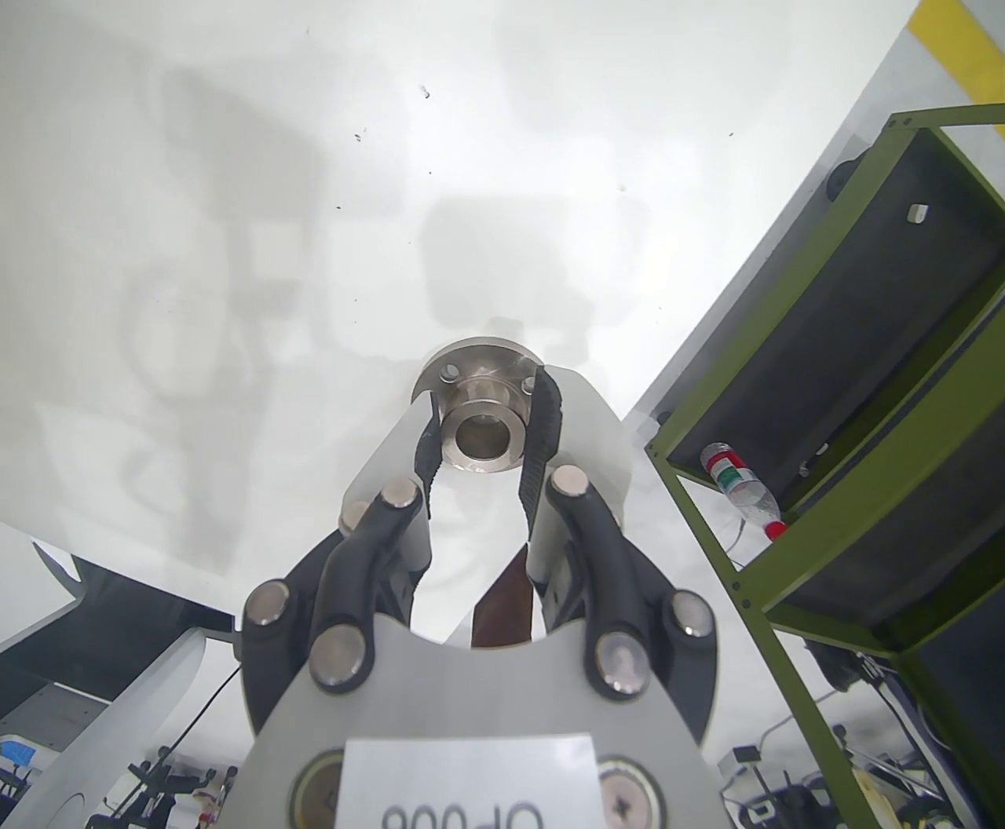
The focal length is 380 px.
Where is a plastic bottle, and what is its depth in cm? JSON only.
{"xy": [742, 485], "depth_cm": 64.7}
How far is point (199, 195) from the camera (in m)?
0.113
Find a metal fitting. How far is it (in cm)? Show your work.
Position in the image: (480, 438)
Endpoints: (459, 468), (483, 338)
Span in pixels = √((483 − 459)² + (468 − 338)²) = 132 px
True span ≈ 4.5 cm
Distance from the camera = focal length × true span / span in pixels = 380 × 4.5 / 132 = 13.0 cm
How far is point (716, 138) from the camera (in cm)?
10.1
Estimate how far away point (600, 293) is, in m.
0.123
